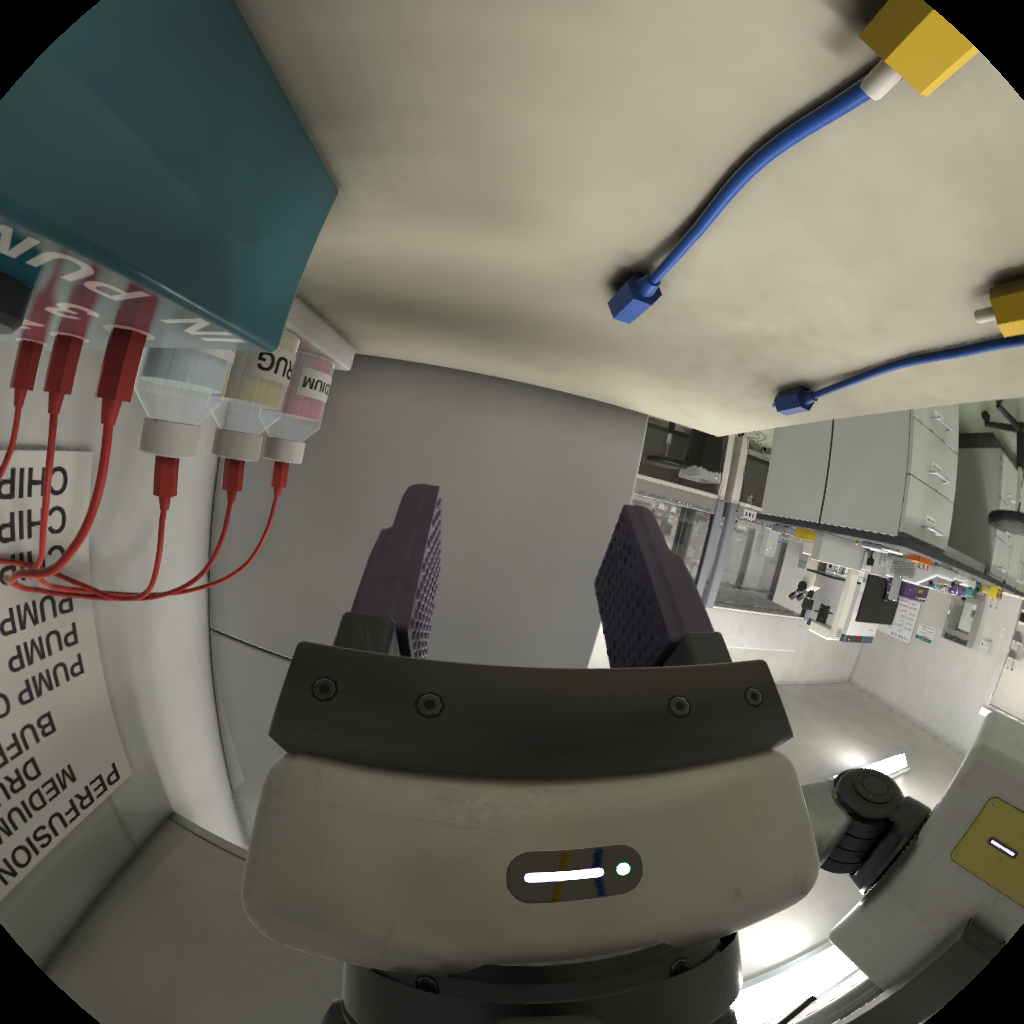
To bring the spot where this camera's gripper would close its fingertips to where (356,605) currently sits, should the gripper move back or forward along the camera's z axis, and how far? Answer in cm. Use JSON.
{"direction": "back", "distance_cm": 5.3}

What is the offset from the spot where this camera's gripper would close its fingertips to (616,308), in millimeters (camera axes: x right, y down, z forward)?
(38, -92, 12)

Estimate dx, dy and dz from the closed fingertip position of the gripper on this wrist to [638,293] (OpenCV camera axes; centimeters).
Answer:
(4.3, -9.1, -0.4)

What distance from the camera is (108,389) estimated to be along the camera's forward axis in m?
0.07

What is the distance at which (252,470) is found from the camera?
0.36m

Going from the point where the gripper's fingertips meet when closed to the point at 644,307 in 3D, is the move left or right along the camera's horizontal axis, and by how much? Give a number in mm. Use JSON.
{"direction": "right", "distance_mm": 46}

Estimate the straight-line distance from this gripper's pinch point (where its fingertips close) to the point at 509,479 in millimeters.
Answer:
247

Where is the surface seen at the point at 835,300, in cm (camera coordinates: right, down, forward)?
(11.4, -7.5, 9.2)

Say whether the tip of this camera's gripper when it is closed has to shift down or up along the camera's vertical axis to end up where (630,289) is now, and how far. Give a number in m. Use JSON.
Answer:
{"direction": "up", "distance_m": 0.092}

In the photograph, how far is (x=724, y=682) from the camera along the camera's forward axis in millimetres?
65

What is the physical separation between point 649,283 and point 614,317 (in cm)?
2.9

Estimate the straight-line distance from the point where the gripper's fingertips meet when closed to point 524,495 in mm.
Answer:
247

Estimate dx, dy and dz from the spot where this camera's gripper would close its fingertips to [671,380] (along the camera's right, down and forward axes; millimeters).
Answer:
(102, -97, 109)

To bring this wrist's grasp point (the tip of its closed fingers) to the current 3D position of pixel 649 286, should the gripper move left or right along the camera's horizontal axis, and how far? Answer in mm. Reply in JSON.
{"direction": "right", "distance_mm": 45}

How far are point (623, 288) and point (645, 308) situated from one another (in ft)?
0.04

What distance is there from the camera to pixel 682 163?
2.58 inches

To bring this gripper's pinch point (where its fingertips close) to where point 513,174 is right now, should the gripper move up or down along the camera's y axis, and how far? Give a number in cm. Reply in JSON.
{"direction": "up", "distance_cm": 10.8}

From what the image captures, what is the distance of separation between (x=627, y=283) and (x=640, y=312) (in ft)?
0.05

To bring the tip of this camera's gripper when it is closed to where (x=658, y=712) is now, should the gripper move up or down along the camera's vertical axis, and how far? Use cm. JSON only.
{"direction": "down", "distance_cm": 2.6}

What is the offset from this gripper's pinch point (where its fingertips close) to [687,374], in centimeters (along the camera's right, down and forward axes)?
(10.5, -9.5, 8.9)
